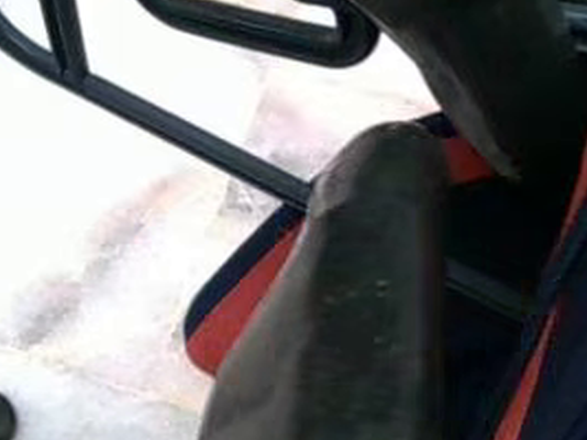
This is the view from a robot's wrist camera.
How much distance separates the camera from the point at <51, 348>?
841 mm
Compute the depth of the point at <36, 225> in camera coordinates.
883 mm
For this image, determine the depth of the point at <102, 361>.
843 mm
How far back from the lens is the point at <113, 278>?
877 mm
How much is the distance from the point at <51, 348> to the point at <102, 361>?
46 mm
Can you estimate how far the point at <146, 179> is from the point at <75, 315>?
150 mm
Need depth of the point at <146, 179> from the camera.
915 mm
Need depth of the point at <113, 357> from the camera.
851 mm
